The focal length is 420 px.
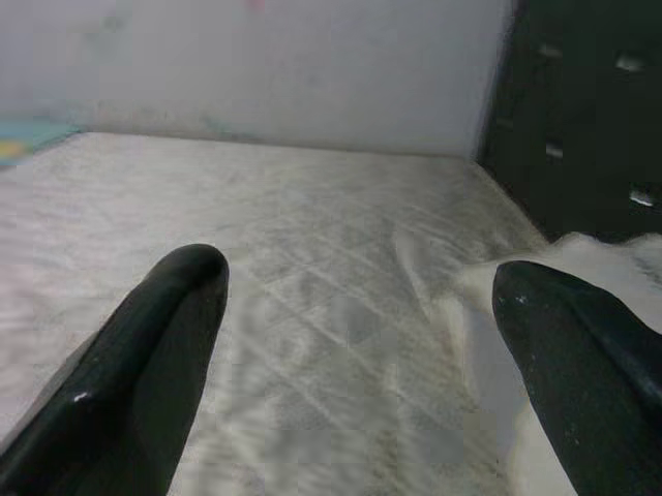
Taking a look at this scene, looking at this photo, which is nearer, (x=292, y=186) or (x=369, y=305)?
(x=369, y=305)

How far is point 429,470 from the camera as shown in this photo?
0.431 metres

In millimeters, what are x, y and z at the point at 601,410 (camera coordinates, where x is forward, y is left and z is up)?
(64, -40, -25)

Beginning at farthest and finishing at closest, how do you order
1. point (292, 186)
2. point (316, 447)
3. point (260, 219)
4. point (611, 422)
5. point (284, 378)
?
1. point (292, 186)
2. point (260, 219)
3. point (284, 378)
4. point (316, 447)
5. point (611, 422)

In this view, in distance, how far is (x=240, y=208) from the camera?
901 millimetres

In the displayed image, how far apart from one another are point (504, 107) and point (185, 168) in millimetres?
841

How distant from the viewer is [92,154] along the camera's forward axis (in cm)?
110.7

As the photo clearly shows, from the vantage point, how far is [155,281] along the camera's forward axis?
78 mm

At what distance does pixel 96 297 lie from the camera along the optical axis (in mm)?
612

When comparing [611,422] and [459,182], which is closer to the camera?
[611,422]

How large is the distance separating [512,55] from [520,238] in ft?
1.698

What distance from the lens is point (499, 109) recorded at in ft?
3.759

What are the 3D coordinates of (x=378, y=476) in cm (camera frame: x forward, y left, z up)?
(41.9, -4.3, -23.0)

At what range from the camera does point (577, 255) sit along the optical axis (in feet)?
1.780

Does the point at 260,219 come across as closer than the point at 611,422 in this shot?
No

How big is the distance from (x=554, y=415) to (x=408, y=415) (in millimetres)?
443

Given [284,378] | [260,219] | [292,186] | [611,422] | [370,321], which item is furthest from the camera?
[292,186]

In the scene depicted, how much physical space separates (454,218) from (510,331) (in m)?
0.876

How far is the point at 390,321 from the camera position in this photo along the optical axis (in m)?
0.623

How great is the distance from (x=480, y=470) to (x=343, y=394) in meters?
0.165

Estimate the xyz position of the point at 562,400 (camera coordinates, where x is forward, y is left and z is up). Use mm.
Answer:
(74, -40, -27)

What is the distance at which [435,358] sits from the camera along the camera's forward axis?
1.862 ft

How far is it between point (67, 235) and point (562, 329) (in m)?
0.856
